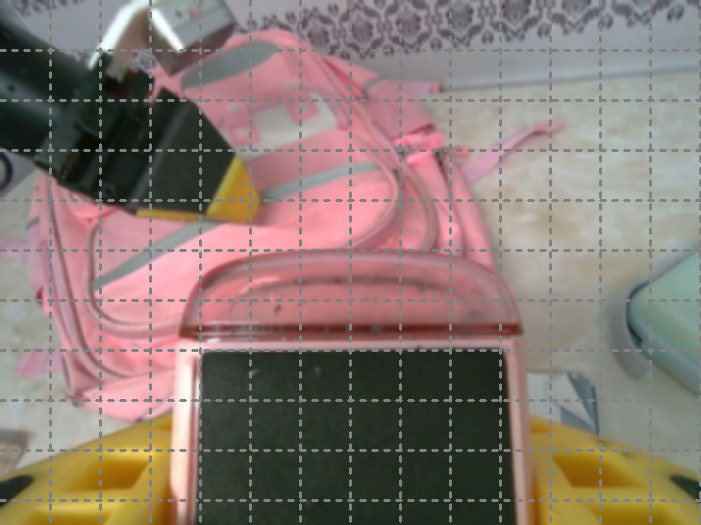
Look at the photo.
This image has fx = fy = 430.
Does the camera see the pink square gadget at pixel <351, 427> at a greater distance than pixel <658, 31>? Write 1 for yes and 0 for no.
0
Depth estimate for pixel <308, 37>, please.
Maybe 55.9 centimeters.
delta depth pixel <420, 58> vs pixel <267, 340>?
Around 46.8 centimeters, I think.
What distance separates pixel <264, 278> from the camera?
Approximately 7.0 centimeters.
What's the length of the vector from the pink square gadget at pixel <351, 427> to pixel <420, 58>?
Roughly 55.6 centimeters in a straight line.
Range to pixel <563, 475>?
Its depth is about 6.4 centimeters.
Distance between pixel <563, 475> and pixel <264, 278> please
It's about 5.5 centimeters.
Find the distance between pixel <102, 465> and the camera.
7.1 centimeters or so.
